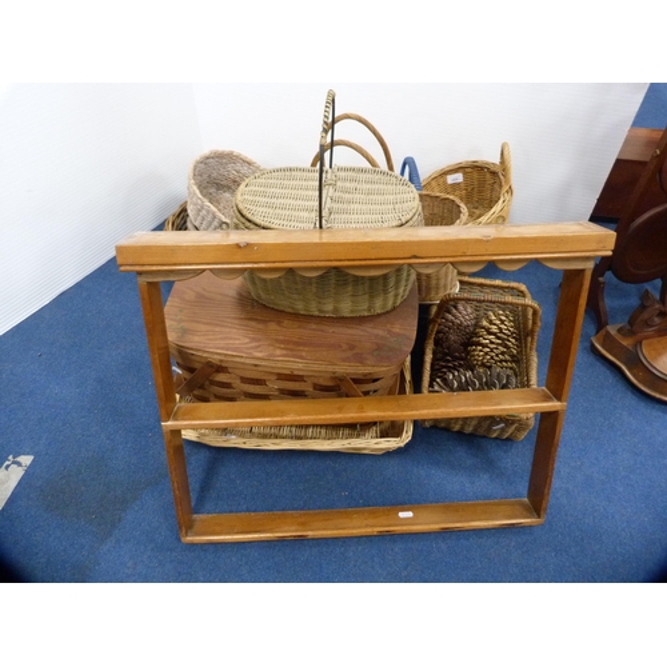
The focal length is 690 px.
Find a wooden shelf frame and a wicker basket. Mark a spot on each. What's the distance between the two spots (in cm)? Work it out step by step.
Wooden shelf frame: pixel (416, 406), depth ≈ 119.5 cm
Wicker basket: pixel (316, 434), depth ≈ 141.7 cm
Gap in the image plane ≈ 19.7 cm
Depth gap = 141.7 − 119.5 = 22.2 cm
Total distance = √(gap in the image plane² + depth gap²) = √(19.7² + 22.2²) = 29.7 cm
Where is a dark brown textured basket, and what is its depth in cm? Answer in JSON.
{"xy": [527, 355], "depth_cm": 148.8}
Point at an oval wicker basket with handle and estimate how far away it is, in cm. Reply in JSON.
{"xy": [330, 211], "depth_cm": 123.6}
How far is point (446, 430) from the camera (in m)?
1.496
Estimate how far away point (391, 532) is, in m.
1.288
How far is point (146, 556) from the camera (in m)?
1.262
